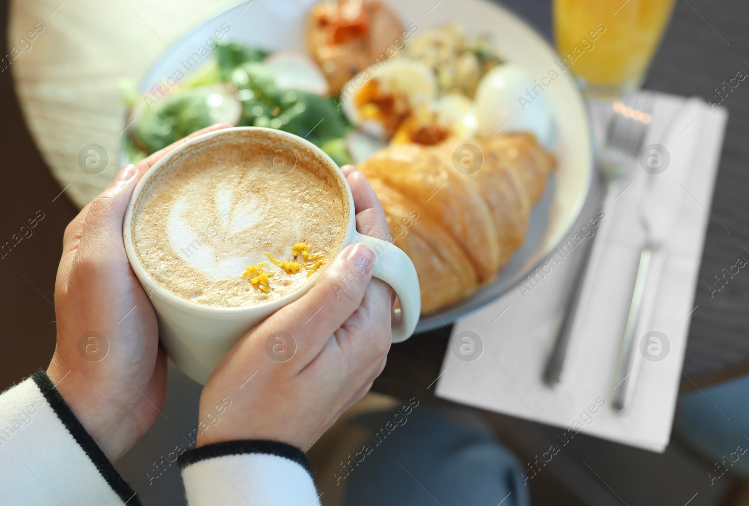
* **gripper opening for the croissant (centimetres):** 8
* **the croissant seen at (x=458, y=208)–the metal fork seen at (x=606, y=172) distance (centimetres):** 12
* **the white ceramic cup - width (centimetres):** 9
